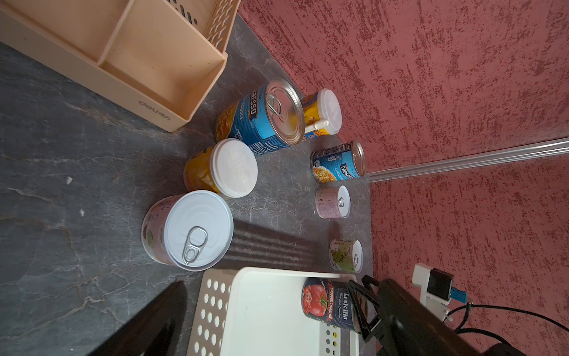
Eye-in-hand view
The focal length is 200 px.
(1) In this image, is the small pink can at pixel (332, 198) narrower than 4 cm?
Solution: No
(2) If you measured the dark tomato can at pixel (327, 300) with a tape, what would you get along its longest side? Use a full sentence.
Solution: The true length of the dark tomato can at pixel (327, 300), not its pixel size, is 10.2 cm.
